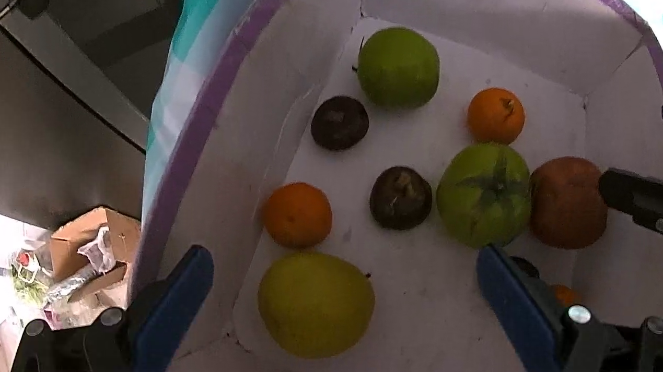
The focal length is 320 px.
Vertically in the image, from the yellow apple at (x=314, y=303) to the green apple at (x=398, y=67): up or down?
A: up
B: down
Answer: A
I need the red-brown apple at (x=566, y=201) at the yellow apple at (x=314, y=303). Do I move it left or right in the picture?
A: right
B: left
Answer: B
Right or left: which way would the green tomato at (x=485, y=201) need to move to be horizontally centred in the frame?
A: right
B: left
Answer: B
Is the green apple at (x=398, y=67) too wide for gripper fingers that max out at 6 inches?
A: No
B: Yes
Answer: A
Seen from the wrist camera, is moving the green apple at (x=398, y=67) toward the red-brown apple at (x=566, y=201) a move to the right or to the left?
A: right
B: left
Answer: A
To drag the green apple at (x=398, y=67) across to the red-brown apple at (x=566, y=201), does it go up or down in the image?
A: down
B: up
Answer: A
